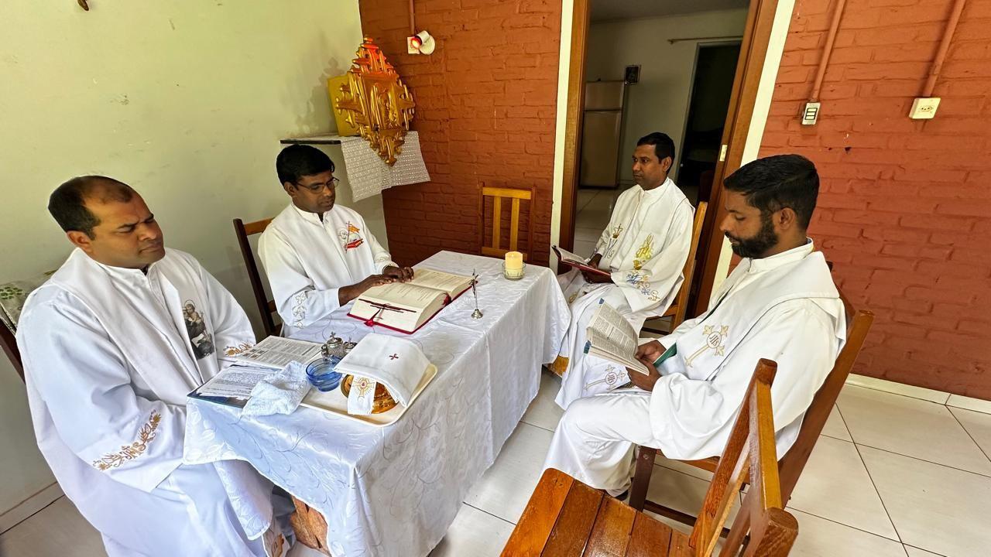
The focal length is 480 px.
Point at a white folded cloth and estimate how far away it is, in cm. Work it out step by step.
Location: (386, 365)
Edge pixels: (345, 356), (425, 372)
Size in the image = √((425 − 345)² + (372 − 356)²) = 82 px
Actual size ≈ 17.4 cm
Distance from the camera = focal length × actual size ÷ size in the image = 480 × 17.4 ÷ 82 = 101.9 cm
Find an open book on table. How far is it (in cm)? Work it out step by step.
Location: (254, 370)
Edge pixels: (193, 398), (319, 343)
Size in the image = √((319 − 193)² + (398 − 343)²) = 137 px
Actual size ≈ 32.0 cm
Distance from the camera = focal length × actual size ÷ size in the image = 480 × 32.0 ÷ 137 = 112.1 cm
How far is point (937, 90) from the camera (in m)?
1.659
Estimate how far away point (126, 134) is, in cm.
161.2
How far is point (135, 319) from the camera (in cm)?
117.0
